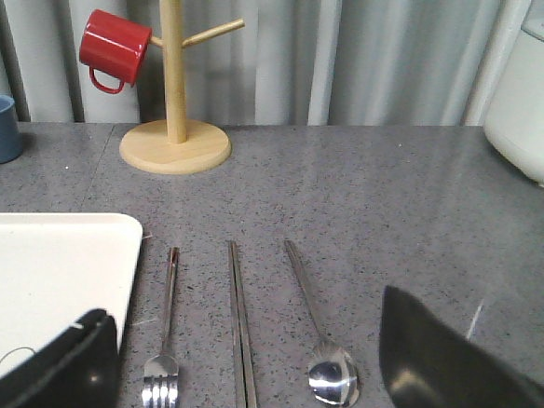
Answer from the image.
Suppose a straight sweep across the picture passes the spoon @ (333, 382) and then the fork @ (159, 390). Does it end on the right or left side?
left
Pulling a string tight with the spoon @ (333, 382) as the anchor and the fork @ (159, 390) as the far end, which way does it stretch in the image, right or left?
left
